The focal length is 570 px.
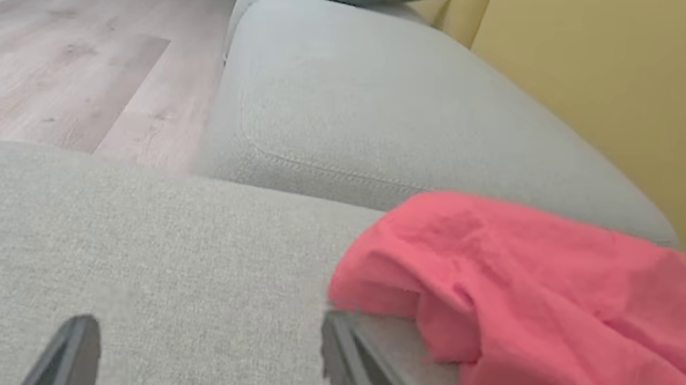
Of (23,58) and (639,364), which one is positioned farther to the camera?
(23,58)

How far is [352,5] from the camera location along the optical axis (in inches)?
66.67

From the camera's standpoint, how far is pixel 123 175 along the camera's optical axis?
0.41m

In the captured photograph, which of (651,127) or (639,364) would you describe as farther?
(651,127)

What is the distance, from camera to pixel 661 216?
780 mm

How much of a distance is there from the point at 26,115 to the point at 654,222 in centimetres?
127.3

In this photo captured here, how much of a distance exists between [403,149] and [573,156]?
10.91 inches

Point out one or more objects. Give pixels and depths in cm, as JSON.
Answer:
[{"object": "sofa", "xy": [681, 49], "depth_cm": 92.8}]

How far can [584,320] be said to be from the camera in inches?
9.89

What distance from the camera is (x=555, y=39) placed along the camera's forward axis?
1271 millimetres

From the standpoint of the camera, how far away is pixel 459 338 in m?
0.28

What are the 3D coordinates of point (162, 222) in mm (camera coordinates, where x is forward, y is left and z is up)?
(346, 112, -17)

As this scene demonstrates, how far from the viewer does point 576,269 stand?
0.29m

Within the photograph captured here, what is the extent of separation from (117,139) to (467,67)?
0.78 meters

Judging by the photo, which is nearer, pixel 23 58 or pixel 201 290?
pixel 201 290

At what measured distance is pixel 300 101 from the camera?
0.73 metres

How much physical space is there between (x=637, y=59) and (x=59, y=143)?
1.09 metres

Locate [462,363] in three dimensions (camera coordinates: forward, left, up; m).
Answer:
(0.283, -0.057, -0.083)
